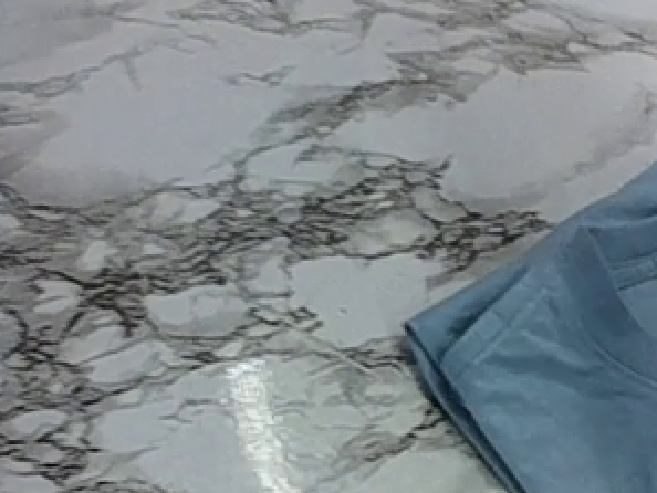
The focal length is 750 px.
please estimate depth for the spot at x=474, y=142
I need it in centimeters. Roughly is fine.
35 cm.
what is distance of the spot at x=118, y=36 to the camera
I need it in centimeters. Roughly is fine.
36 cm.
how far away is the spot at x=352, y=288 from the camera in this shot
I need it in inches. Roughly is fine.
12 in.
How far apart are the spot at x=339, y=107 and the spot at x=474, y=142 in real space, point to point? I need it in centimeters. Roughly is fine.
7 cm.
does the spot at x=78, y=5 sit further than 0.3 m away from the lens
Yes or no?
Yes.
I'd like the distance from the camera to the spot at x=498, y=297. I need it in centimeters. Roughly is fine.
29 cm.
